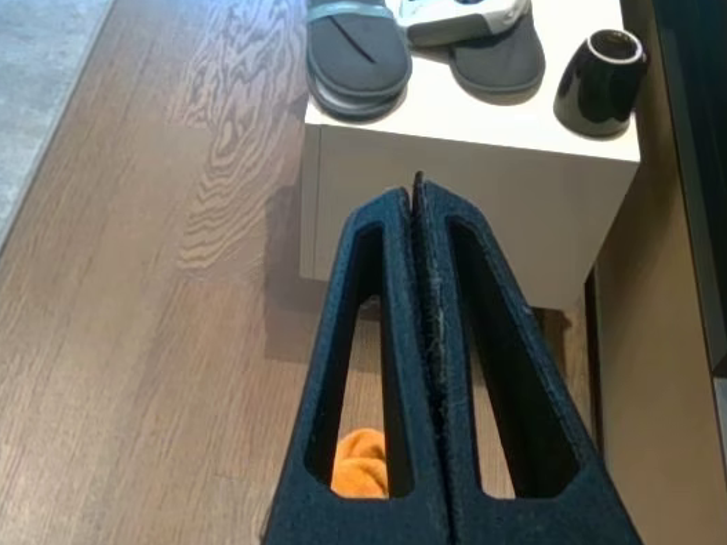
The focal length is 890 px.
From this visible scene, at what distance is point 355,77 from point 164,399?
0.525m

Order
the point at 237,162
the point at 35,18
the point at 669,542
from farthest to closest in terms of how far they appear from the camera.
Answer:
the point at 35,18, the point at 237,162, the point at 669,542

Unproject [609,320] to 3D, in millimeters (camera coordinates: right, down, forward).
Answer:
(333, 65, 1226)

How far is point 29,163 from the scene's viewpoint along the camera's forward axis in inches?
56.82

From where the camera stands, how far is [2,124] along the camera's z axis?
148.9 cm

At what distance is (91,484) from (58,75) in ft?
2.611

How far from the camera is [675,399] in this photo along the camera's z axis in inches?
37.58

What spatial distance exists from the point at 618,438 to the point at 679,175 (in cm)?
33.8

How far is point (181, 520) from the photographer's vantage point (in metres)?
1.111

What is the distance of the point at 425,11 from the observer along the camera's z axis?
1044mm

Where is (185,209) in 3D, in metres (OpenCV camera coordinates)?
(-0.291, -0.103, 1.412)

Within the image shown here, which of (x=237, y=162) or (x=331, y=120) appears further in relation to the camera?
(x=237, y=162)

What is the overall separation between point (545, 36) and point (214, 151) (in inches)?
24.56

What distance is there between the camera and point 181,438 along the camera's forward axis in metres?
1.180

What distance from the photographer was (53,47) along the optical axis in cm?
161.7

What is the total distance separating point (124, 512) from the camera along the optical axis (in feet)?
3.649

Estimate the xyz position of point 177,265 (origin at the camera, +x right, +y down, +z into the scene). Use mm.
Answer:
(-290, -12, 1347)

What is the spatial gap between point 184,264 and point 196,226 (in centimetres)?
7.6

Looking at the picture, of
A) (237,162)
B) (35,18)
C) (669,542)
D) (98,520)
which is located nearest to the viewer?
(669,542)

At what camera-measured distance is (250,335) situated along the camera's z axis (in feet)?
4.211

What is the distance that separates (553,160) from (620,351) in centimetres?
30.6

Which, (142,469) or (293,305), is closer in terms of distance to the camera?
(142,469)

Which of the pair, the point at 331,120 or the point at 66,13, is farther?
the point at 66,13
